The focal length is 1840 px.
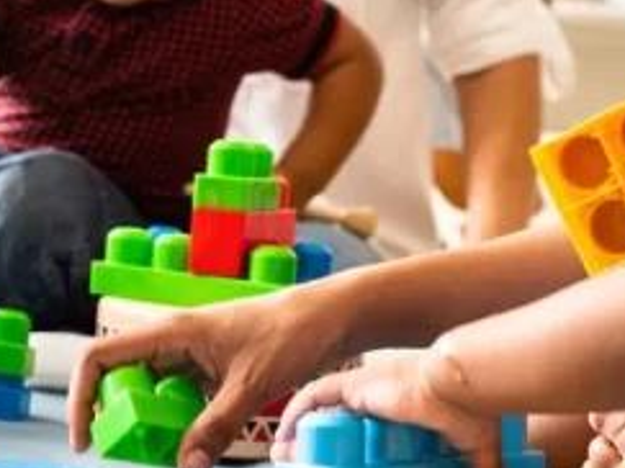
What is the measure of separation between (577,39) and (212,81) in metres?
1.54

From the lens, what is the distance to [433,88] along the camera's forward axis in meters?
2.55

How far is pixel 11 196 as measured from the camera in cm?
166

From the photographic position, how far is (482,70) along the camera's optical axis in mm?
2312

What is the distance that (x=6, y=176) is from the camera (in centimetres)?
167

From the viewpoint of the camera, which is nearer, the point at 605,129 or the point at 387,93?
the point at 605,129

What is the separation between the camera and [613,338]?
31.9 inches

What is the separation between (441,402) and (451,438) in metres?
0.06

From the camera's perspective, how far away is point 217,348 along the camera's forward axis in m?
1.07

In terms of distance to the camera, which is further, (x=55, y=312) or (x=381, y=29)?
(x=381, y=29)

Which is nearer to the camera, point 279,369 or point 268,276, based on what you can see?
point 279,369

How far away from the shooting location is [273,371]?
1044 mm

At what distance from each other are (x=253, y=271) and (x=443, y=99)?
126cm

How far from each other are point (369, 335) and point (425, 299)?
4cm

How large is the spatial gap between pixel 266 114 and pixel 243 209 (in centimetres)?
84

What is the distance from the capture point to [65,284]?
5.51 ft

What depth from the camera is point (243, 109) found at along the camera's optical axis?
2229 millimetres

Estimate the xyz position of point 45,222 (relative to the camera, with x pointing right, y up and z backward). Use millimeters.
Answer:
(-240, 10, -1653)

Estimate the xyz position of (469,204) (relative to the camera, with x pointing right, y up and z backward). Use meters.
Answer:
(0.20, 0.04, -2.34)

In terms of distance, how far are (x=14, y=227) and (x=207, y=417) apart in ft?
2.28

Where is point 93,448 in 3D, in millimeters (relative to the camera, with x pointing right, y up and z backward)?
(-142, -139, -1197)

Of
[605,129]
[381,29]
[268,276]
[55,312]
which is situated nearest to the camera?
[605,129]

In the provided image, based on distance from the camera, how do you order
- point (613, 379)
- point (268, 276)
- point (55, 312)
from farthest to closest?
point (55, 312) → point (268, 276) → point (613, 379)
